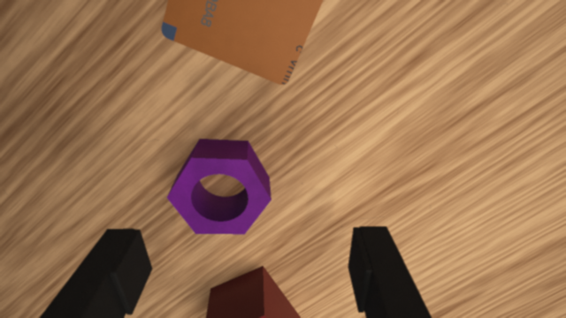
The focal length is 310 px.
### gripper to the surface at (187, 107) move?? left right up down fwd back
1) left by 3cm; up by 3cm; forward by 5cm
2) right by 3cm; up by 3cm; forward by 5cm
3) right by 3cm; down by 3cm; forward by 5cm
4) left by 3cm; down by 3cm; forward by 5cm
1) left by 3cm; up by 3cm; forward by 5cm

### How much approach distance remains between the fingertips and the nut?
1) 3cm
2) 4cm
2) 4cm

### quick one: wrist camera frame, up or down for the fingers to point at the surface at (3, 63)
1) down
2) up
2) up

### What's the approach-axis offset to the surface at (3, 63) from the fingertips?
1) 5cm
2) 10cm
1) 5cm

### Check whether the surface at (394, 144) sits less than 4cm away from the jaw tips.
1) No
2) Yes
1) No

